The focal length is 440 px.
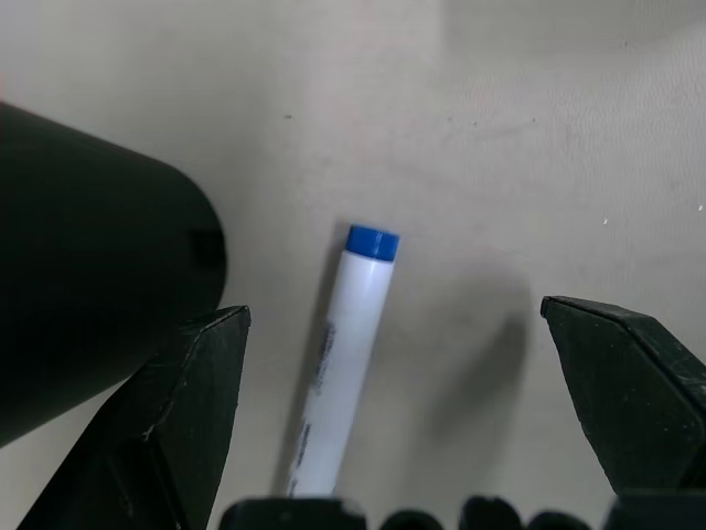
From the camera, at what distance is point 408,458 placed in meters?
0.120

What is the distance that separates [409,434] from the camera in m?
0.119

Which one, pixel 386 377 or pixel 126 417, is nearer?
pixel 126 417

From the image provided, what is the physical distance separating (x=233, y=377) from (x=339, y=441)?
0.130 ft

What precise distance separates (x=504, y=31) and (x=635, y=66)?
3.2 centimetres

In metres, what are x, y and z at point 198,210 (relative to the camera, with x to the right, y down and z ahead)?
(-0.039, -0.016, 0.112)

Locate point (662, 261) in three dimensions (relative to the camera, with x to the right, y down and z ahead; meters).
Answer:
(0.077, -0.003, 0.105)

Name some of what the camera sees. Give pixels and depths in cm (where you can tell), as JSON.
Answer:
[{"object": "barrel", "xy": [341, 358], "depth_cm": 10.9}, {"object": "cup", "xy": [94, 264]}]

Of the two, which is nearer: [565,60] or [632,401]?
[632,401]

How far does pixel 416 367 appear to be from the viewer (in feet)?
0.382

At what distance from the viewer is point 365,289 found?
0.106 meters

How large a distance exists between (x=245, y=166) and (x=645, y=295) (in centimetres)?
10.9

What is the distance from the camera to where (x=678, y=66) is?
3.87 inches

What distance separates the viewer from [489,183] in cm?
10.9

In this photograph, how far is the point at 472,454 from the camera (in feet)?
0.381

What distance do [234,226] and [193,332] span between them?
5.1 centimetres

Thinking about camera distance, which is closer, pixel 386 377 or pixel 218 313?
pixel 218 313

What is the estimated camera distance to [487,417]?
11.5 cm
